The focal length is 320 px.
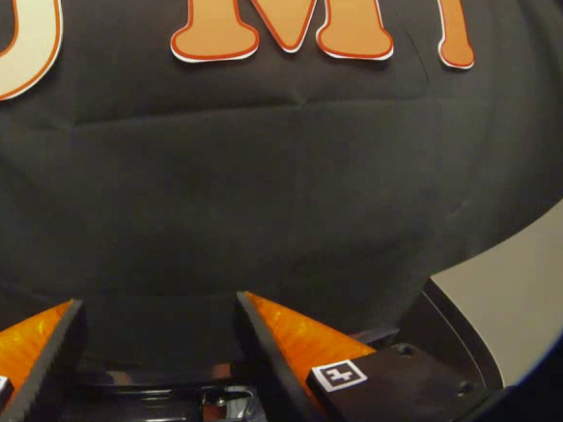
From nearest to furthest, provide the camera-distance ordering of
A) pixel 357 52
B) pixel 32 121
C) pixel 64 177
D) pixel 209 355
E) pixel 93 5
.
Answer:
pixel 93 5 < pixel 32 121 < pixel 64 177 < pixel 357 52 < pixel 209 355

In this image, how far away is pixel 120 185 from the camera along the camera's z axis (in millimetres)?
421

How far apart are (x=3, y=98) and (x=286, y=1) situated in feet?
1.459

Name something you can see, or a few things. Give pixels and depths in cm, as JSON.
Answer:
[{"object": "black cloth wall", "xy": [149, 204], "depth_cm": 45.2}]

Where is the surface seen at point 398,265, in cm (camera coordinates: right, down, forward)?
(29.9, 15.2, 73.6)

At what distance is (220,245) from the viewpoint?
53.2cm

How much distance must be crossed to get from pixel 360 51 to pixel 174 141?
0.339 m

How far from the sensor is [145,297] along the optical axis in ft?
1.822

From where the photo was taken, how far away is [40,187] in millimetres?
380

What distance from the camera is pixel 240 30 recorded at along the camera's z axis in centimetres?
35.9

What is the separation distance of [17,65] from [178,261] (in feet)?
1.475

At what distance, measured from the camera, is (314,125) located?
0.472 m

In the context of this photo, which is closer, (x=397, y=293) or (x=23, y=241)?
(x=23, y=241)

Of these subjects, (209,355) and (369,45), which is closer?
(369,45)

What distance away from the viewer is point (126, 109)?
0.365m

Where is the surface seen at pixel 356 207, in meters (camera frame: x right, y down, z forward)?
(0.144, -0.005, 0.587)

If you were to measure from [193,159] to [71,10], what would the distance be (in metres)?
0.304

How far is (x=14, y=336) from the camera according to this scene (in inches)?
3.18
